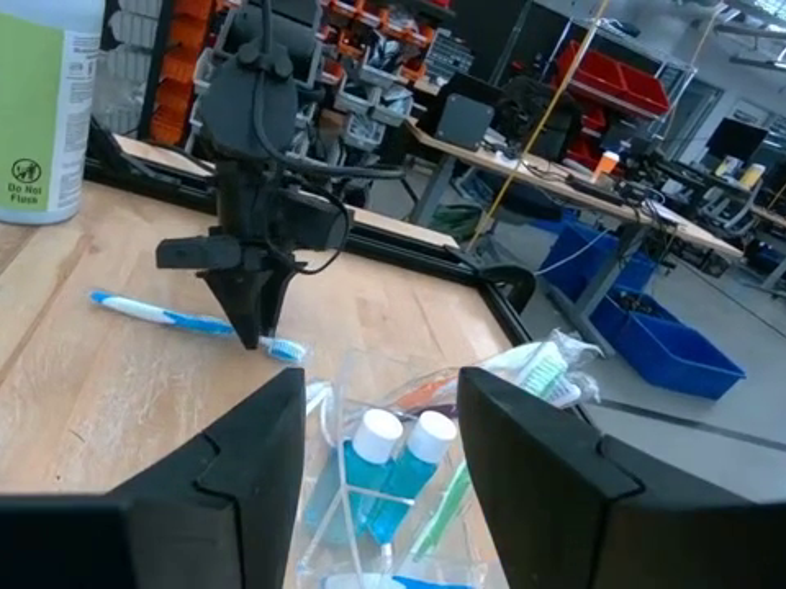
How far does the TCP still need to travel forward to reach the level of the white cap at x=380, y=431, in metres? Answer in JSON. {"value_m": 0.136}
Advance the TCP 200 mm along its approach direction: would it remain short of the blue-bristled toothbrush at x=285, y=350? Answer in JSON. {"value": true}
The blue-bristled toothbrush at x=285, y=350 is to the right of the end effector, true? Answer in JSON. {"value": false}
